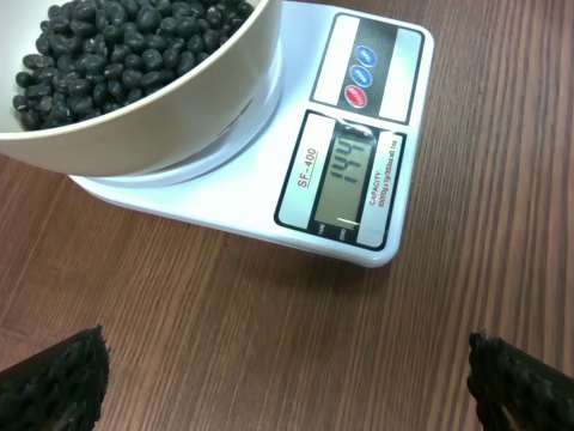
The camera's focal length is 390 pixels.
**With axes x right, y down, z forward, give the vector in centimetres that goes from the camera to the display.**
(1.9, -0.3, 19.4)

